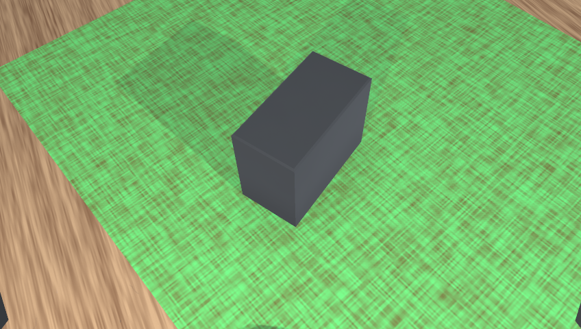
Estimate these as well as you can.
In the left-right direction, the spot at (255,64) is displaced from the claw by 3 centimetres to the left.
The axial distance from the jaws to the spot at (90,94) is 36 centimetres.
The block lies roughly 24 centimetres from the fingertips.
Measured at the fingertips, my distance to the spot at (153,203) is 31 centimetres.
